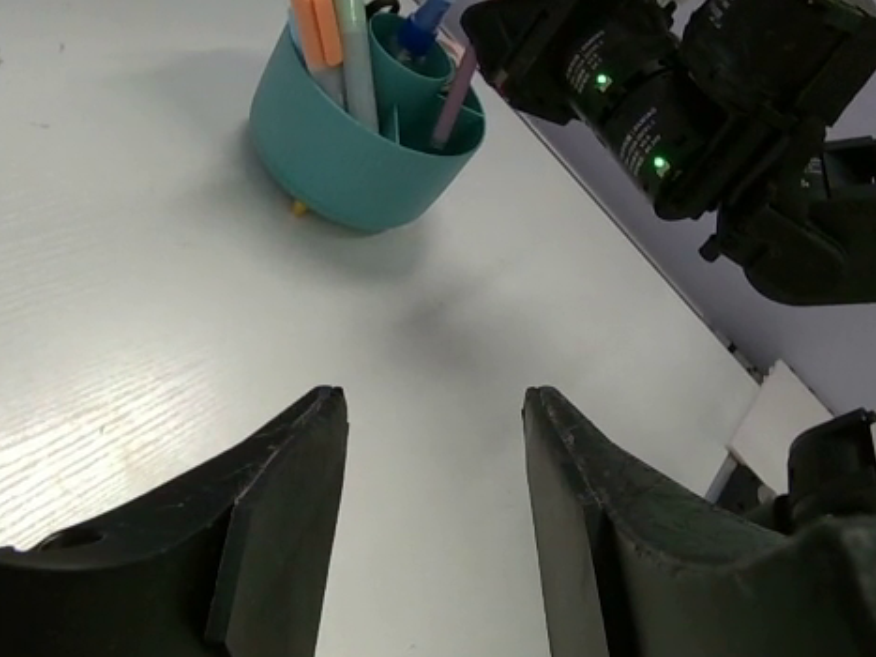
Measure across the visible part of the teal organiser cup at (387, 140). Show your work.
Actual size ≈ 15.0 cm
Edge pixels: (251, 119), (471, 153)
Size in the image = √((471 - 251)² + (153 - 119)²) = 223 px
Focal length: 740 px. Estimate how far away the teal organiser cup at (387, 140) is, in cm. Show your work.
Depth = focal length × actual size / size in the image = 740 × 15.0 / 223 = 49.8 cm
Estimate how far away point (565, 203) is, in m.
0.714
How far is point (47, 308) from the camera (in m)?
0.362
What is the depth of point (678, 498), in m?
0.088
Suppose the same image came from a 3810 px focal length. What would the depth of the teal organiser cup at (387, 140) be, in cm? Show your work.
Depth = focal length × actual size / size in the image = 3810 × 15.0 / 223 = 256.3 cm
